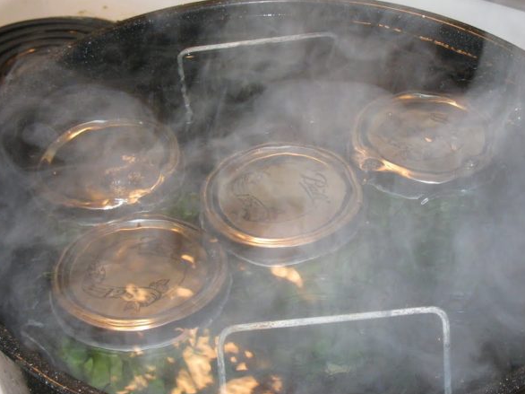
In reality, the canning jar lid at (x=140, y=283) is 9.0 cm wide.
